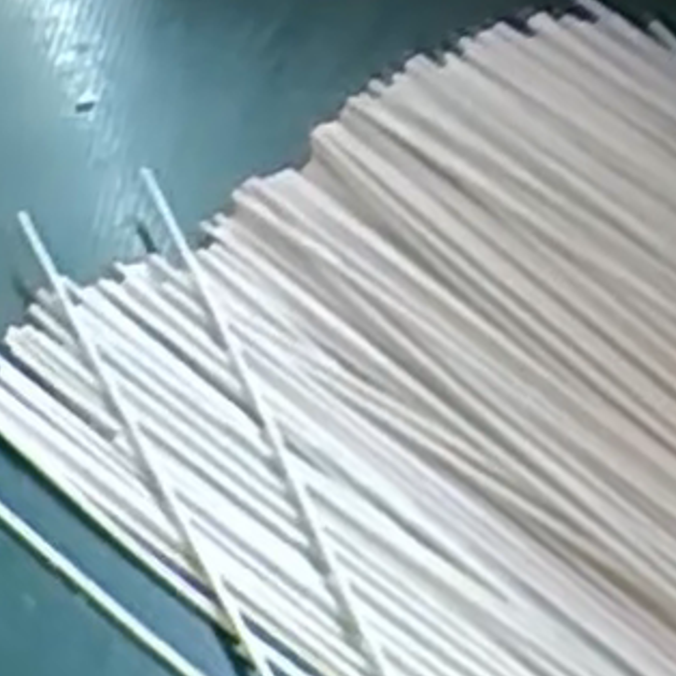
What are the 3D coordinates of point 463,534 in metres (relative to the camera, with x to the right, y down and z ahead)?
(0.016, 0.025, 0.208)

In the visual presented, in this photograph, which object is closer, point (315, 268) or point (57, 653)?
point (57, 653)

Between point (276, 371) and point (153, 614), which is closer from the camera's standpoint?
point (153, 614)

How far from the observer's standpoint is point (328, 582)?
20.4 centimetres

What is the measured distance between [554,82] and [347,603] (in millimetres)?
92

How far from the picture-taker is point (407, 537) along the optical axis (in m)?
0.21

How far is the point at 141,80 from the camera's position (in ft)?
0.86

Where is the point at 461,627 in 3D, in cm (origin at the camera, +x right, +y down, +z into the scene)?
(1.5, 3.5, 20.1)

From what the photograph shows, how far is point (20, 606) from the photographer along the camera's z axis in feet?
0.65

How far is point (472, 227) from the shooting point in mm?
231

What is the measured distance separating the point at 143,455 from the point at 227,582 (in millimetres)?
21

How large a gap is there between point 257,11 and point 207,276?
64 millimetres

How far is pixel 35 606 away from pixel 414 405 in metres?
0.06

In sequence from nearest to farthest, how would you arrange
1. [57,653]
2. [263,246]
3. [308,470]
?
1. [57,653]
2. [308,470]
3. [263,246]

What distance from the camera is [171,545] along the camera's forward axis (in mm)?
204

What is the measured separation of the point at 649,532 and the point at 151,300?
75 mm

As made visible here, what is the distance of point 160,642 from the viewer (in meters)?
0.20

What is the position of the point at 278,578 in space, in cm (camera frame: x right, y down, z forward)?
(-0.7, 3.0, 20.4)

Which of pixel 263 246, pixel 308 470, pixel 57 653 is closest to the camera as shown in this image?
pixel 57 653

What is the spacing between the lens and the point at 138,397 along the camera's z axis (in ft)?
0.71

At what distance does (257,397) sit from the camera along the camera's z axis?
0.722 feet

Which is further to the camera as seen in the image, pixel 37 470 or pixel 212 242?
pixel 212 242

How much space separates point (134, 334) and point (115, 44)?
6.4cm
